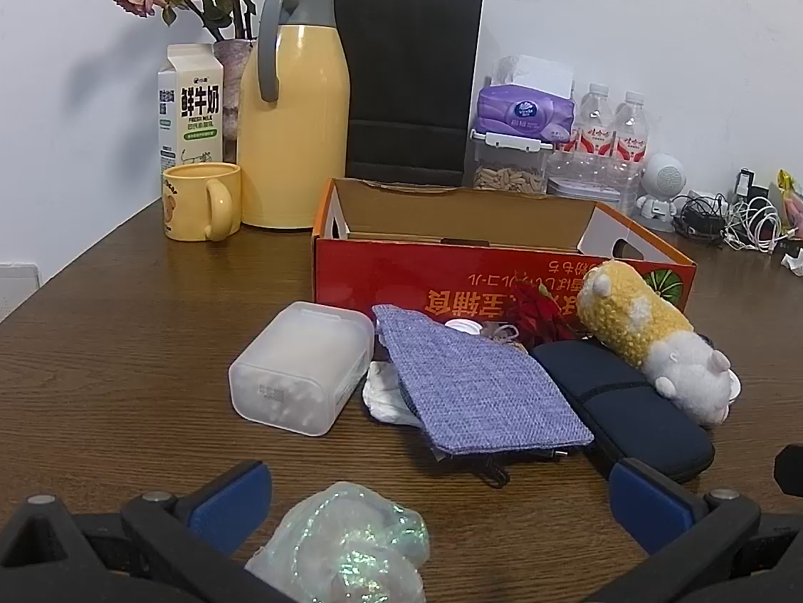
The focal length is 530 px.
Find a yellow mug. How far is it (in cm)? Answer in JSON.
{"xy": [201, 192], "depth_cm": 53.2}
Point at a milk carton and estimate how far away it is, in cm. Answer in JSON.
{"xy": [189, 83], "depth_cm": 58.6}
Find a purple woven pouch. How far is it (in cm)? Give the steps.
Location: (478, 395)
Endpoints: (396, 369), (590, 441)
Size in pixels = √((590 - 396)² + (441 - 369)²) = 207 px
Real size ≈ 11.7 cm
Distance from the camera = focal length · real size / size in pixels = 530 · 11.7 / 207 = 30.0 cm
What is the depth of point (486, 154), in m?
0.731
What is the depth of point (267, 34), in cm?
48.0
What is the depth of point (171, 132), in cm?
61.3
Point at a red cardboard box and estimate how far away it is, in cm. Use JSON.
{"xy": [446, 253], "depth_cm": 39.4}
